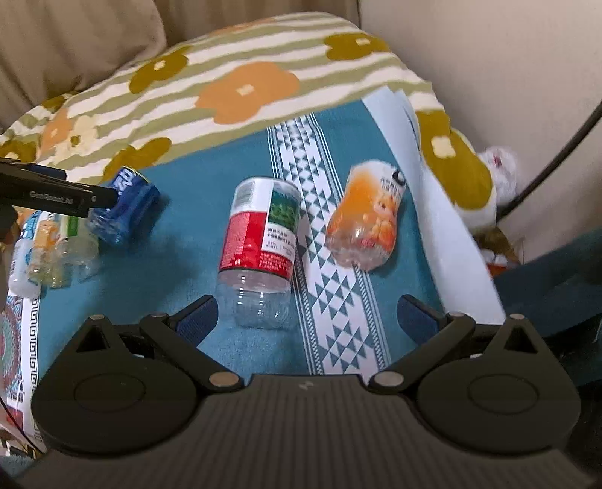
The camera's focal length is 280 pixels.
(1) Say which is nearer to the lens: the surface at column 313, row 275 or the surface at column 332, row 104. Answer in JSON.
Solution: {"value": "surface at column 313, row 275"}
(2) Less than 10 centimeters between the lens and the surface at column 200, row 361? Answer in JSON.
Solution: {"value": true}
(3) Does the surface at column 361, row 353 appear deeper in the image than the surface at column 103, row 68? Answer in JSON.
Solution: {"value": false}
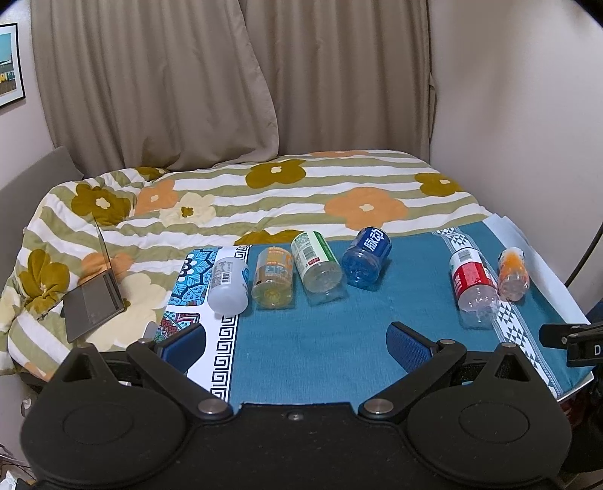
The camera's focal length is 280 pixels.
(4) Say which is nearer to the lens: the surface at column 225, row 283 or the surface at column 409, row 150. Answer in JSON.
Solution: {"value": "surface at column 225, row 283"}
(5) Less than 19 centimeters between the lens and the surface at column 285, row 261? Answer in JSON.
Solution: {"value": false}
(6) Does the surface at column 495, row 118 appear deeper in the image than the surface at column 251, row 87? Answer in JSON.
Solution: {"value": false}
